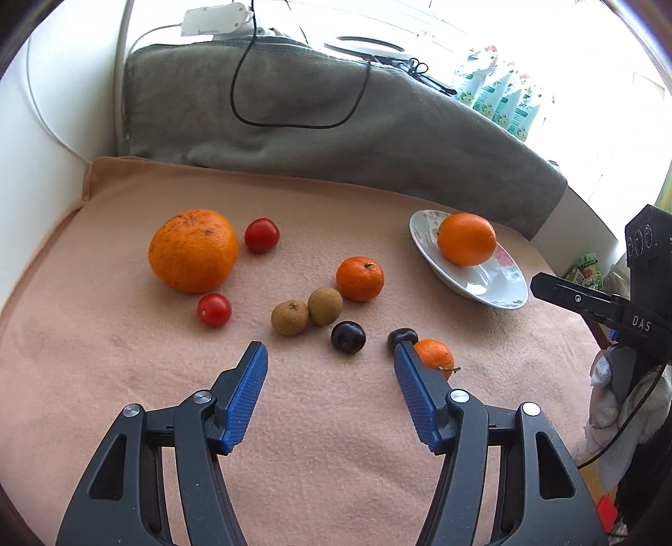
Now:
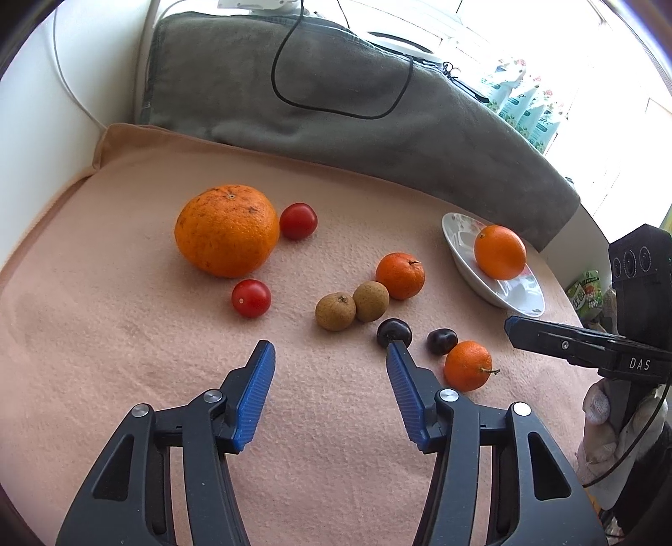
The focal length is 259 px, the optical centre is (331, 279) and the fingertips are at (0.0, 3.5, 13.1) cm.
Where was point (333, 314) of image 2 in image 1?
[284, 320]
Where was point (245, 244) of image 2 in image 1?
[204, 263]
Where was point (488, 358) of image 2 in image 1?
[446, 356]
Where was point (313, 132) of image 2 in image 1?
[279, 147]
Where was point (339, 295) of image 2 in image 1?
[290, 302]
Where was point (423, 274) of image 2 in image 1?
[381, 275]
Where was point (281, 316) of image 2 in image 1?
[243, 324]
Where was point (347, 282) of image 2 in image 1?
[306, 289]
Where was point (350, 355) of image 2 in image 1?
[304, 357]
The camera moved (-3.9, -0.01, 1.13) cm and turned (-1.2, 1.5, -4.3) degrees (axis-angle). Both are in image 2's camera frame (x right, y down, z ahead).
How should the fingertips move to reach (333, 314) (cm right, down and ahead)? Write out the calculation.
In image 1: (284, 320)
Lens distortion: small
Without the rotation = (284, 320) rotated by (1.2, -1.5, 4.3) degrees = (274, 311)
Disparity in x = 274 − 333 = -59 px
Pixels from centre = 274 − 331 = -57 px
Depth = (focal length × move right − pixels from centre × move ahead) / disparity = (259 × (-3.9) − (-57) × 1.13) / (-59) = (-1010.1 − (-64.41)) / (-59) = -945.69 / (-59) = 16.0 cm
Right of the camera = (x − centre x) × depth / focal length = (333 − 331) × 16.0 / 259 = 0.1 cm
Down from the camera = (y − centre y) × depth / focal length = (314 − 279) × 16.0 / 259 = 2.2 cm
From the fingertips = (right, down, depth) − fingertips = (0.1, 2.2, 16.0) − (0.0, 3.5, 13.1) = (0.1, -1.3, 2.9) cm
Would the fingertips close on that exact spot? no
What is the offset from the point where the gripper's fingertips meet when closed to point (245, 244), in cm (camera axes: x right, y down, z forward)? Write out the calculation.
In image 1: (204, 263)
Lens distortion: too large to triangulate
Estimated depth ≈ 15.0 cm
Right of the camera ≈ -5.2 cm
Down from the camera ≈ -2.1 cm
From the fingertips = (right, down, depth) − fingertips = (-5.2, -2.1, 15.0) − (0.0, 3.5, 13.1) = (-5.2, -5.6, 1.9) cm
Would the fingertips close on that exact spot? no
